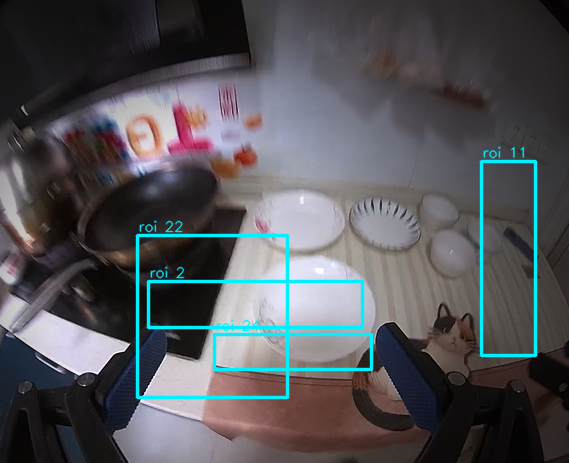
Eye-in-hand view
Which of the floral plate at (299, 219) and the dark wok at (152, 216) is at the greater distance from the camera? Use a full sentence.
Out of the floral plate at (299, 219) and the dark wok at (152, 216), the one further from the camera is the floral plate.
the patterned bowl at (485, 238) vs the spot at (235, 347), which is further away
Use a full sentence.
Between the patterned bowl at (485, 238) and the spot at (235, 347), the object deeper in the scene is the patterned bowl at (485, 238).
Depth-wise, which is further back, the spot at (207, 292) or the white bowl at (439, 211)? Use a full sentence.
Between the spot at (207, 292) and the white bowl at (439, 211), the greater distance from the camera belongs to the white bowl at (439, 211).
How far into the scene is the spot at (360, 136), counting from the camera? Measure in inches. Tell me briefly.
The spot at (360, 136) is at a depth of 22.0 in.
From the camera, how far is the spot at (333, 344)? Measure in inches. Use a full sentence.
The camera sees the spot at (333, 344) at a depth of 14.7 in.
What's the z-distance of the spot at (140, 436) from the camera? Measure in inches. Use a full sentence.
Looking through the camera, the spot at (140, 436) is about 28.3 in away.
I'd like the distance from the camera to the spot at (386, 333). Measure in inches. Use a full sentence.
The distance from the camera to the spot at (386, 333) is 4.0 in.
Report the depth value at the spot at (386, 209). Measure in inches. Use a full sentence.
By my estimate, the spot at (386, 209) is 24.2 in from the camera.
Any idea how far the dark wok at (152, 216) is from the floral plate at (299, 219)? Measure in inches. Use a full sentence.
From the dark wok at (152, 216) to the floral plate at (299, 219) it is 13.4 in.
